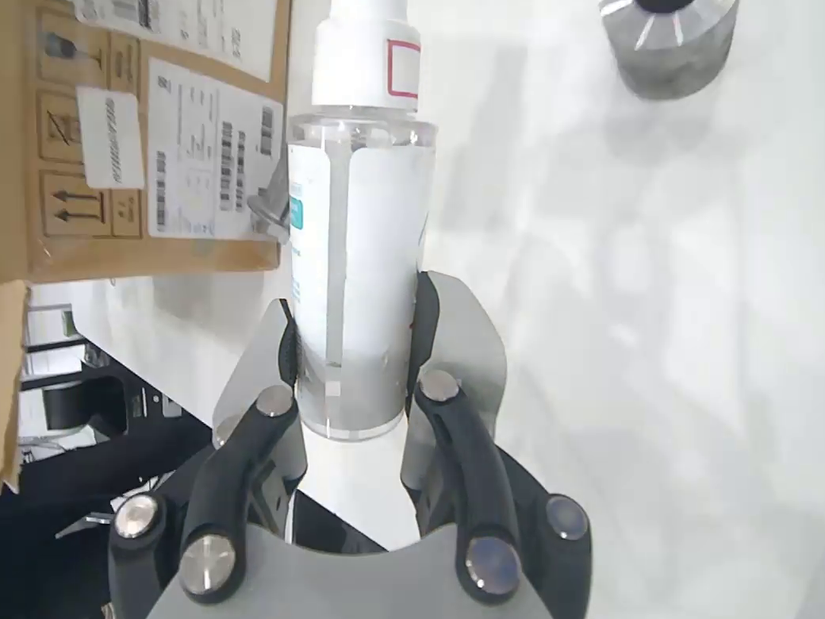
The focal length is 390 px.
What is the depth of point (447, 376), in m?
0.083
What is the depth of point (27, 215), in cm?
20.1
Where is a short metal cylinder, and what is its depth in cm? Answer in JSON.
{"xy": [669, 18], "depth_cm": 10.8}
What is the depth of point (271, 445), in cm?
7.7
